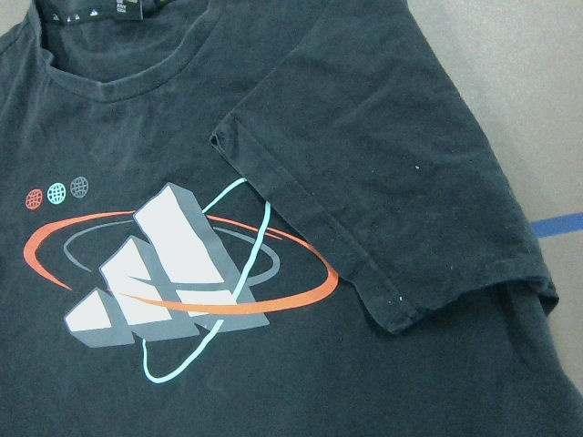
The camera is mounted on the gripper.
Need depth of the surface at <165, 96> from the camera. (in centimeters) Roughly is fine. Digits only. -> 33
Need depth of the surface at <407, 109> from the camera. (in centimeters) Roughly is fine. Digits only. -> 26
Need depth of the surface at <435, 226> from the camera. (in centimeters) Roughly is fine. Digits only. -> 24
